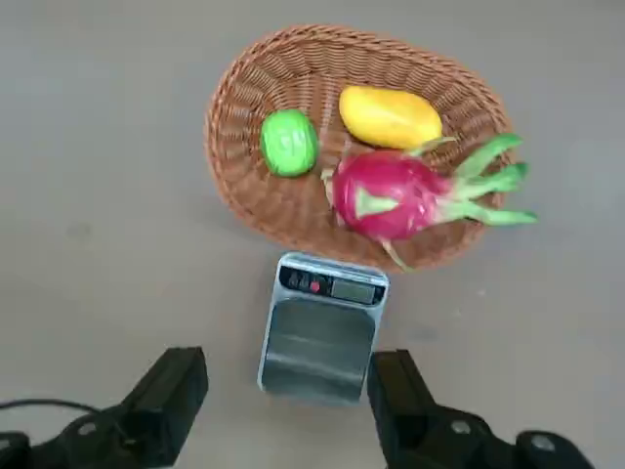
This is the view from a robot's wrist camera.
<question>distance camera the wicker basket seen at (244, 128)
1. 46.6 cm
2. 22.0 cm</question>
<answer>1. 46.6 cm</answer>
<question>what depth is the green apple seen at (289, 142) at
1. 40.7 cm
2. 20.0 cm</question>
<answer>1. 40.7 cm</answer>
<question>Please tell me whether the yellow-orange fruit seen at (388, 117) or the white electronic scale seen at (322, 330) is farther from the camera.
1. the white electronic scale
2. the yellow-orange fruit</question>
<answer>1. the white electronic scale</answer>
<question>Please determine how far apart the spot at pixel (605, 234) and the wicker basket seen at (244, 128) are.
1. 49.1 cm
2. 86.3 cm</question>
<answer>1. 49.1 cm</answer>
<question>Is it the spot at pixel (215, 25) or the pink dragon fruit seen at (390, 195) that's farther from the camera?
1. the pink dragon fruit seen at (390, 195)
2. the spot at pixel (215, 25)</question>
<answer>2. the spot at pixel (215, 25)</answer>
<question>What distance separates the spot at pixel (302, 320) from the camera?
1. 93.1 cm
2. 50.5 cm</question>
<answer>2. 50.5 cm</answer>
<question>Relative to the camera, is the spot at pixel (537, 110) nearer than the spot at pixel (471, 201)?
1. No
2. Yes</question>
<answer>1. No</answer>
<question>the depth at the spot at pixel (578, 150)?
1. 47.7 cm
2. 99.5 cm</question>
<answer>1. 47.7 cm</answer>
